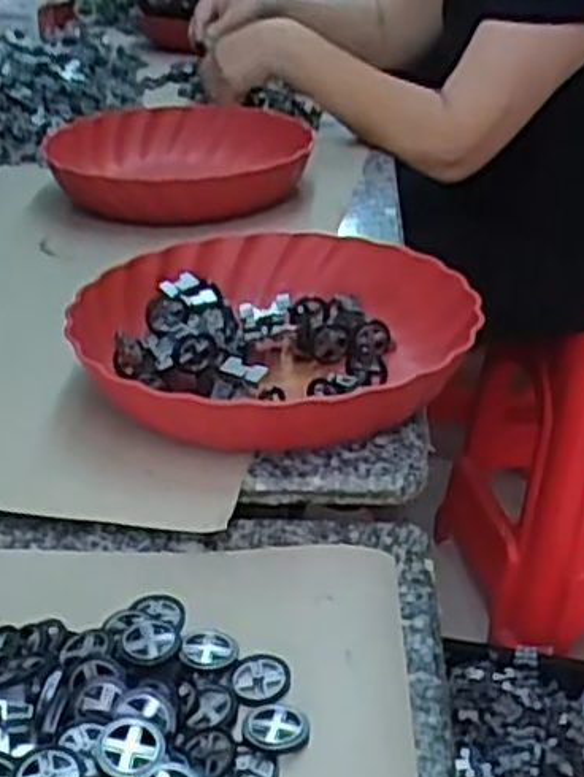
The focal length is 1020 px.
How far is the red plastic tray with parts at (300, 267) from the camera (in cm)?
64.1
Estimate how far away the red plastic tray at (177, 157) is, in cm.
93.5
